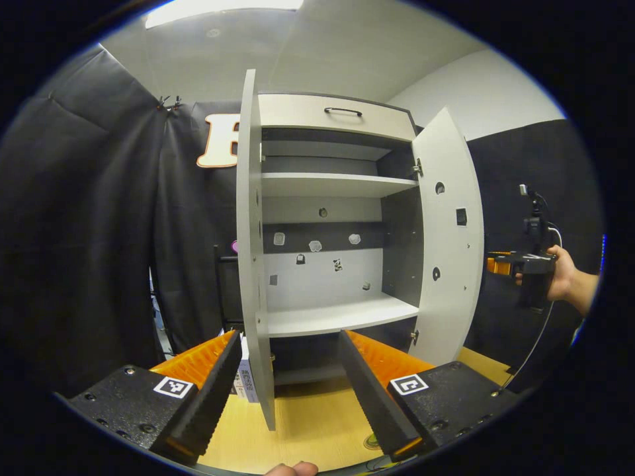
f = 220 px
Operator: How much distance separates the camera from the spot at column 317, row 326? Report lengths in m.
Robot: Roughly 0.551 metres.
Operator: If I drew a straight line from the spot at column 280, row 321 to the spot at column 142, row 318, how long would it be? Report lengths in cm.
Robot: That's roughly 52.6 centimetres.
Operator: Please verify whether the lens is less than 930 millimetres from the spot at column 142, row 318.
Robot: Yes.
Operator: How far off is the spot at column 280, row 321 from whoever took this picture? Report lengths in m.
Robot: The camera is 0.584 metres from the spot at column 280, row 321.
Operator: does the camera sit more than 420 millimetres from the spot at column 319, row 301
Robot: Yes.
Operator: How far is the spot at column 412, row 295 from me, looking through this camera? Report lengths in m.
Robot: 0.653 metres from the camera.
